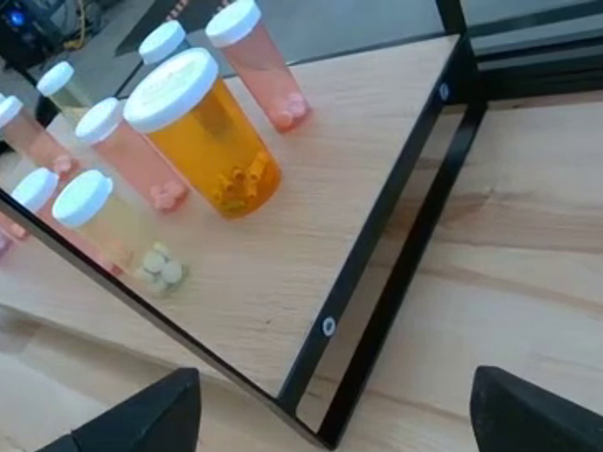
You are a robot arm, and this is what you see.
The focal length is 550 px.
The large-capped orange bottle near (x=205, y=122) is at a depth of 20.4 centimeters.
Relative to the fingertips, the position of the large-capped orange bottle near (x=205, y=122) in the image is higher.
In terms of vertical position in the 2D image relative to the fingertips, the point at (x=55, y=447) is further down.
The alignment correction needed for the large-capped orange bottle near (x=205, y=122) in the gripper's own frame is 3.8 centimeters to the left and 4.5 centimeters up.
